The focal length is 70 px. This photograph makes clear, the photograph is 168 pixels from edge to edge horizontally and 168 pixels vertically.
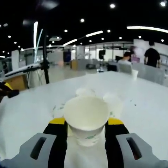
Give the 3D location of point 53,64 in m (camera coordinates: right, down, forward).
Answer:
(-2.513, -1.617, 5.650)

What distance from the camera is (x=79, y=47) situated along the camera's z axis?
209.70 inches

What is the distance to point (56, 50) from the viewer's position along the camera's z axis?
540.2 cm

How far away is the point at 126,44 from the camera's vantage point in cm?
420.8

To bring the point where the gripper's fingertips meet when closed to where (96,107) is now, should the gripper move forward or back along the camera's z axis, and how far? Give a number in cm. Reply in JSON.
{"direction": "back", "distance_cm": 2.7}

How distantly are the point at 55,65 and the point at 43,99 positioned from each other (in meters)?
6.06

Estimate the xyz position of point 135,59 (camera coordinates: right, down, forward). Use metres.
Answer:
(1.898, -0.904, 2.124)

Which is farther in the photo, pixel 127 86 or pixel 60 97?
pixel 127 86

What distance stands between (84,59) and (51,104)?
5.39 meters

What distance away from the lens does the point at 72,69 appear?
5486mm

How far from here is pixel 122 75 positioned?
737 millimetres

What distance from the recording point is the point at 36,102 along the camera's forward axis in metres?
0.28

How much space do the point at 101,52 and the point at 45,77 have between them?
428.6 centimetres

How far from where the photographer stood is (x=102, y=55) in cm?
421.4

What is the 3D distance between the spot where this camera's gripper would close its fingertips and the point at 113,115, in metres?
0.06

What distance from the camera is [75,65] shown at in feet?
17.18

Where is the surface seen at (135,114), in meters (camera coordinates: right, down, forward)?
(0.182, 0.107, 0.197)

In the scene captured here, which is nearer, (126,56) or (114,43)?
(126,56)

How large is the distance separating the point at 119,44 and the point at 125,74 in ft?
17.12

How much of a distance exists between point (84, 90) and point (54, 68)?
617.2cm

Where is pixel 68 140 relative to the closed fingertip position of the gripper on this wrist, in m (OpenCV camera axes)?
(-0.051, 0.075, 0.007)

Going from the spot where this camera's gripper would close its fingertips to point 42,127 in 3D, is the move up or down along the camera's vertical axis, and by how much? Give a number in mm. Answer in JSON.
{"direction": "down", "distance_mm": 66}

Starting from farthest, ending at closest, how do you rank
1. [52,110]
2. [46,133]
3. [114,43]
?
[114,43]
[52,110]
[46,133]

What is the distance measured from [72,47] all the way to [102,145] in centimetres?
609.4

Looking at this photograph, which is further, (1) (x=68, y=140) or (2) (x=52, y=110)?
(2) (x=52, y=110)

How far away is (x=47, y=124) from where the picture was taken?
0.17 meters

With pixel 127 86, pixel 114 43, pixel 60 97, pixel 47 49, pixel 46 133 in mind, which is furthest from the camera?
pixel 47 49
